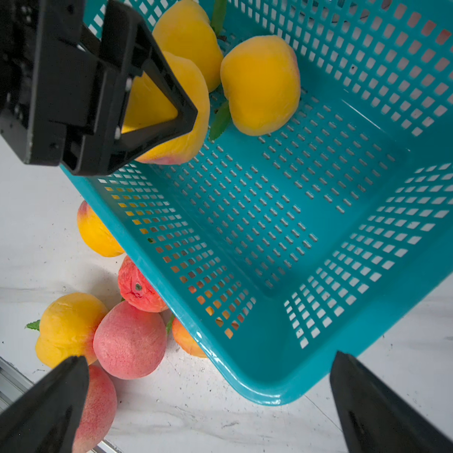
gap fingertips the teal perforated plastic basket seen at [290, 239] = 19 cm
